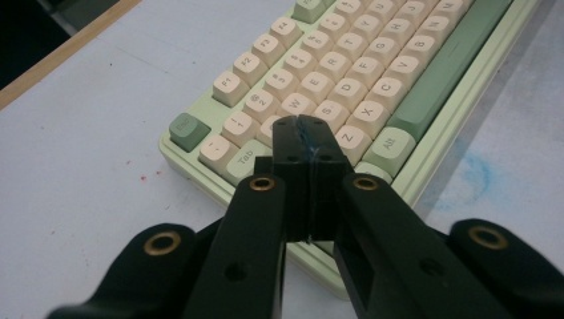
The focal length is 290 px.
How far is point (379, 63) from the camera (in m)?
0.167
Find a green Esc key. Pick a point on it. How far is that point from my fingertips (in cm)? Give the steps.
Where the fingertips would meet: at (295, 147), depth ≈ 10.8 cm
Green Esc key: at (188, 130), depth ≈ 16.5 cm
Forward = object depth - fingertip depth = 16.5 - 10.8 = 5.7 cm
Right of the fingertips ≈ -5.9 cm
Down from the fingertips ≈ -1.2 cm
Distance = √(forward² + right² + down²) = √(5.7² + (-5.9)² + (-1.2)²) = 8.3 cm
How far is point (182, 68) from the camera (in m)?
0.264
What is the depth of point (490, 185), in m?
0.144
